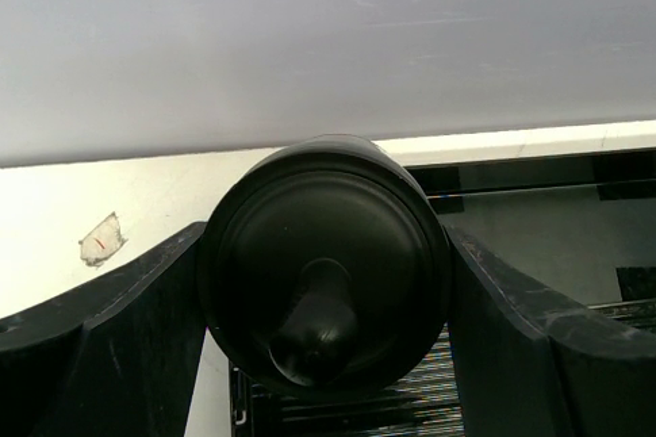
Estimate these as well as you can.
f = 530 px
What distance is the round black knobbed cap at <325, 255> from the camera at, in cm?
11.8 centimeters
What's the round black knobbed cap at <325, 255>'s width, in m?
0.059 meters
